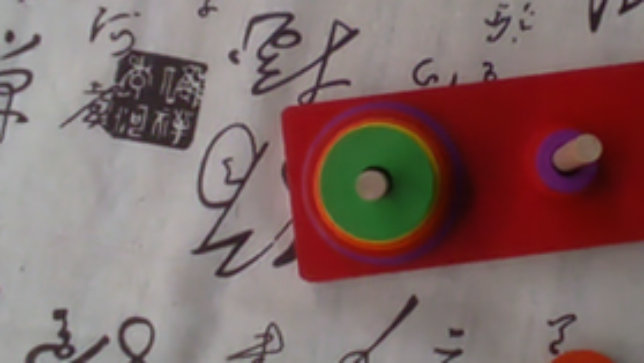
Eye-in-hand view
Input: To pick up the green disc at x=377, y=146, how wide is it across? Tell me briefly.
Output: Just about 3.5 centimetres.
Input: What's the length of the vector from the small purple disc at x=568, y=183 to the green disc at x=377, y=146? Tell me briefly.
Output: Estimated: 6.4 centimetres.
